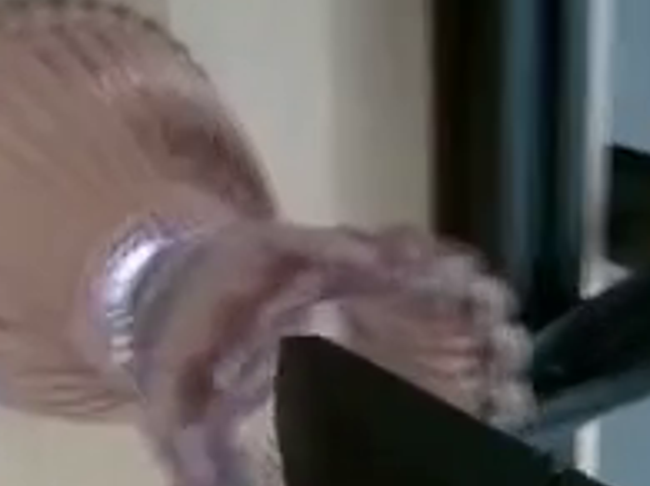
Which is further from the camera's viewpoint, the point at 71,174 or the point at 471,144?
the point at 471,144

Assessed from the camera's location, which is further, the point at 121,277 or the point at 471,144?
the point at 471,144

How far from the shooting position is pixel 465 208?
22.4 centimetres

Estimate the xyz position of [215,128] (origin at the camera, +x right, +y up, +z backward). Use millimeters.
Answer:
(-19, 19, -183)

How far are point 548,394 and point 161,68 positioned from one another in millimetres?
91

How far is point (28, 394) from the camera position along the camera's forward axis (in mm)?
174

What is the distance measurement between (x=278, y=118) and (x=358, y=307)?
0.078 meters

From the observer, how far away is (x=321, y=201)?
0.698ft

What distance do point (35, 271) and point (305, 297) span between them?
0.053m

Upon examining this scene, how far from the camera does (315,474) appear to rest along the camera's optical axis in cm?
9.9

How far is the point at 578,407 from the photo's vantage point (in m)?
0.212

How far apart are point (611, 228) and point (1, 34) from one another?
134mm

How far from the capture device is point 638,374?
0.213 metres

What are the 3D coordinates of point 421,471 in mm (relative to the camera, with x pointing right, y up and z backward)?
(6, -16, -82)

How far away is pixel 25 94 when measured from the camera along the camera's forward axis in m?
0.165

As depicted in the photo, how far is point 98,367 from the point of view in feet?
0.534

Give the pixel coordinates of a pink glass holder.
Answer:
[71,218]

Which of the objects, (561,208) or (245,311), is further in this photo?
(561,208)
